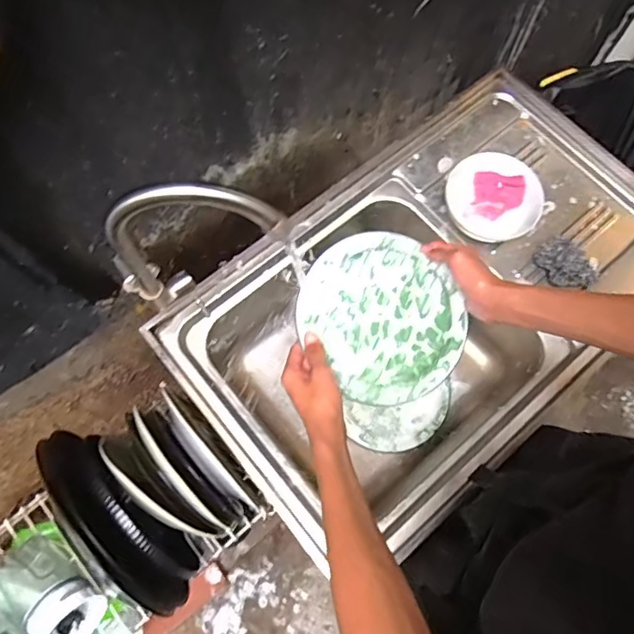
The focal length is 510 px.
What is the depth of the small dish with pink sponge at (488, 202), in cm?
79.4
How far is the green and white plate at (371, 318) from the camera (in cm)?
61.8
